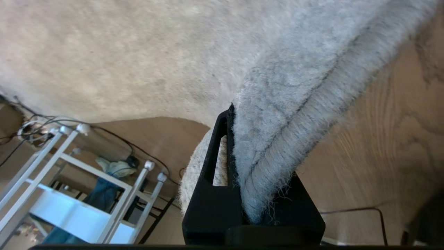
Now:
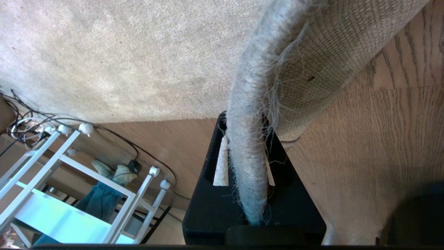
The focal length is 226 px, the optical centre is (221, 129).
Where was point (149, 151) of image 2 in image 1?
[141, 147]
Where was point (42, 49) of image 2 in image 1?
[31, 60]
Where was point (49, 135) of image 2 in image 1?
[53, 136]
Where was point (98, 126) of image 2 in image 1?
[94, 125]
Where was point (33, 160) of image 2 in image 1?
[40, 159]
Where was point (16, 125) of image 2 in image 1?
[22, 127]
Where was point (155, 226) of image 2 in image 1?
[160, 217]
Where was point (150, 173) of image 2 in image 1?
[145, 167]
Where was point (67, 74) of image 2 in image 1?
[57, 81]
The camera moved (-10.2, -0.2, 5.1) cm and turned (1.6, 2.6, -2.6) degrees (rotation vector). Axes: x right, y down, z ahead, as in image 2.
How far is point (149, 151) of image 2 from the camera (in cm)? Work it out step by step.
Match in image 1: (141, 147)
Lens distortion: small
With the camera's turn undone = (141, 147) rotated by (-1.6, -2.6, 2.6) degrees = (128, 150)
Disparity in x = 128 - 149 = -21 px
Pixels from centre = 128 - 221 = -93 px
Depth = (focal length × move right - pixels from centre × move ahead) / disparity = (226 × (-10.2) - (-93) × 5.1) / (-21) = (-2305.2 - (-474.3)) / (-21) = -1830.9 / (-21) = 87.2 cm
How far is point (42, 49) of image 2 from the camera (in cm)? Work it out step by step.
Match in image 1: (31, 60)
Lens distortion: small
With the camera's turn undone = (31, 60) rotated by (-1.6, -2.6, 2.6) degrees = (18, 55)
Disparity in x = 18 - 42 = -24 px
Pixels from centre = 18 - 221 = -203 px
Depth = (focal length × move right - pixels from centre × move ahead) / disparity = (226 × (-10.2) - (-203) × 5.1) / (-24) = (-2305.2 - (-1035.3)) / (-24) = -1269.9 / (-24) = 52.9 cm
